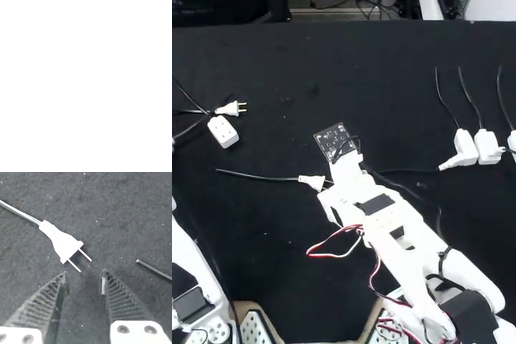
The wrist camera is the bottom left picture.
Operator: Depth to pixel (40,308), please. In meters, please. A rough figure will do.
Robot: About 0.09 m.
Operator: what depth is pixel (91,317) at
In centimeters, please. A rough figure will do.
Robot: That's 14 cm.
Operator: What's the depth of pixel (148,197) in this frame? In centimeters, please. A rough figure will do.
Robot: Somewhere near 15 cm.
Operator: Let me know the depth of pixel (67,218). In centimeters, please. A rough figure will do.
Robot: Close to 15 cm.
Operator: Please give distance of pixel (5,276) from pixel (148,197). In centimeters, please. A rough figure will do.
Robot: Somewhere around 15 cm.
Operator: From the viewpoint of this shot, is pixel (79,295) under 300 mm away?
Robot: yes
